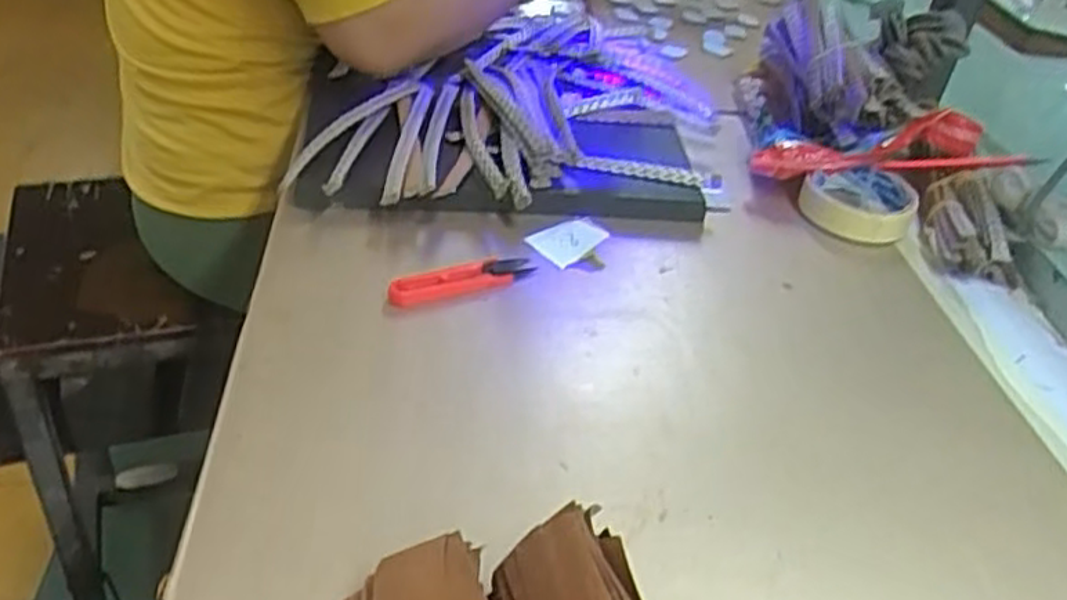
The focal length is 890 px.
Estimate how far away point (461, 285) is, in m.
0.571
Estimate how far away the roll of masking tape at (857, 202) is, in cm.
70.0
